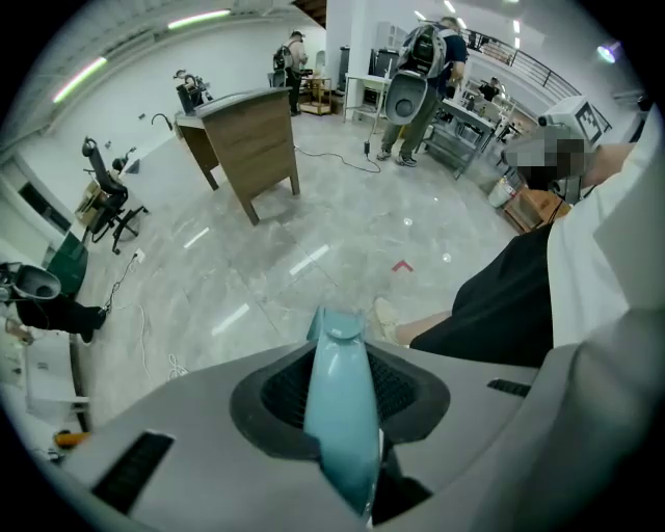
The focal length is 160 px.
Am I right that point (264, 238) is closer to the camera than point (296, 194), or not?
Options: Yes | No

Yes

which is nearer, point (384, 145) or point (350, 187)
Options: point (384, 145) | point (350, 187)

point (350, 187)

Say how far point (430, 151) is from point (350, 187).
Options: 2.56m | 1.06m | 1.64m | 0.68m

1.64m

